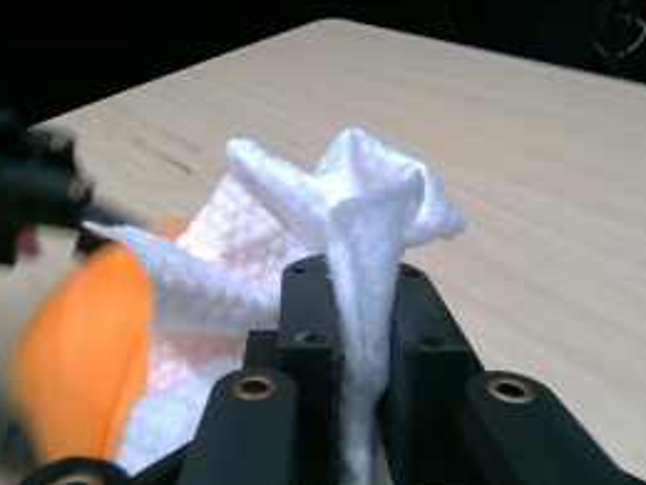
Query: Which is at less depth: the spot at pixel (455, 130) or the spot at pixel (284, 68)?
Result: The spot at pixel (455, 130).
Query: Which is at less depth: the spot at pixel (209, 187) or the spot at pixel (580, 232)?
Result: The spot at pixel (580, 232).
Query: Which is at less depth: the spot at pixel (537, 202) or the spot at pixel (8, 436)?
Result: The spot at pixel (8, 436).
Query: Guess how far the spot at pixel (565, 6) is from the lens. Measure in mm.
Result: Roughly 1488mm.
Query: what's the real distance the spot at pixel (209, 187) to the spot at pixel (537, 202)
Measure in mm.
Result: Roughly 220mm.
